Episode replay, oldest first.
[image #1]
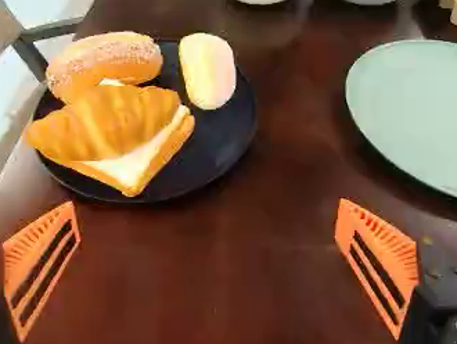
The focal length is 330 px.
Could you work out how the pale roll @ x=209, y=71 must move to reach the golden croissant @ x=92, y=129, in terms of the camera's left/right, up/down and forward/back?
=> 10.2 cm left, then 6.7 cm down, then 8.0 cm back
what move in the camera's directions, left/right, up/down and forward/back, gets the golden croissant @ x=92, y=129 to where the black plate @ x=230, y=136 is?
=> 12.5 cm right, then 0.4 cm down, then 8.0 cm forward
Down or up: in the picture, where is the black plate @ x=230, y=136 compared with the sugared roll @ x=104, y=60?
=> Down
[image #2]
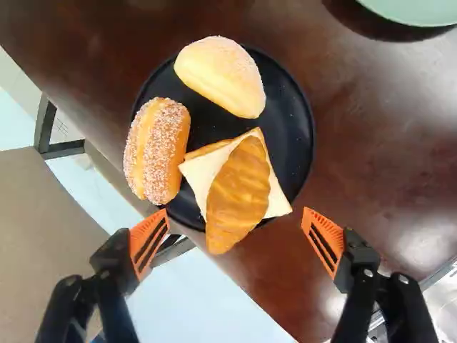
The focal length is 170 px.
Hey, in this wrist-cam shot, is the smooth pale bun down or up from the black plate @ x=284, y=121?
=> Up
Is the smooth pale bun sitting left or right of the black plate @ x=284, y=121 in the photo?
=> Left
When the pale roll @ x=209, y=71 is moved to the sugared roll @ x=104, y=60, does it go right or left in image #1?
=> Left
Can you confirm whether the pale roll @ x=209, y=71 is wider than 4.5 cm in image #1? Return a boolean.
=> True
